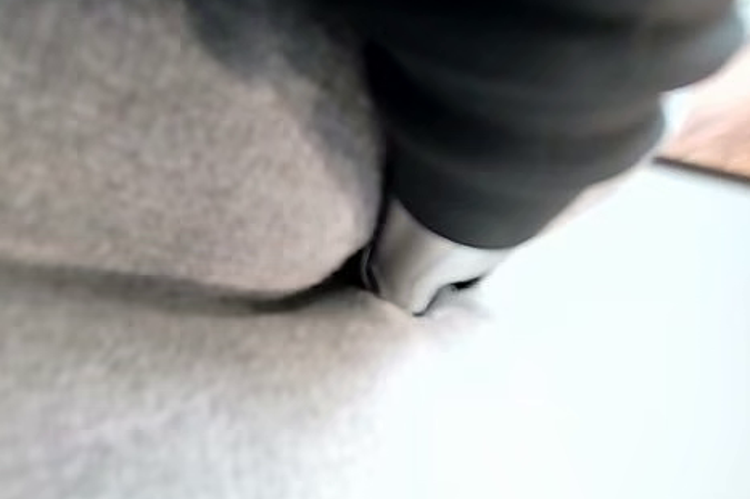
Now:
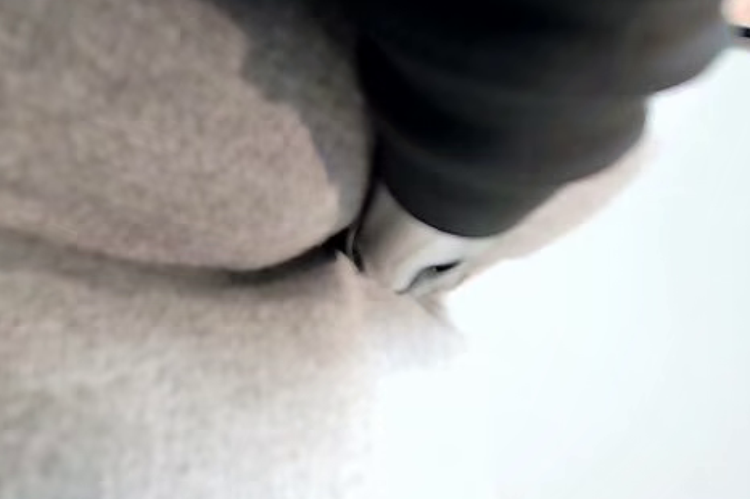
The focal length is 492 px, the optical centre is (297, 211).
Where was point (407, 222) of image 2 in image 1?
moved
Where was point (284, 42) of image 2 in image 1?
moved
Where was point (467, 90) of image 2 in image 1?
on the gripper
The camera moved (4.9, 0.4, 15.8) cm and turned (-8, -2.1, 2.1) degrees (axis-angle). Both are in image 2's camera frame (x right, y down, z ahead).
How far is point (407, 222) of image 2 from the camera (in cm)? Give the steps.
Same point in image 1: it moved, so can't triangulate
Depth ~ 7.1 cm
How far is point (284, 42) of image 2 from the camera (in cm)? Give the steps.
Same point in image 1: it moved, so can't triangulate
Depth ~ 6.4 cm
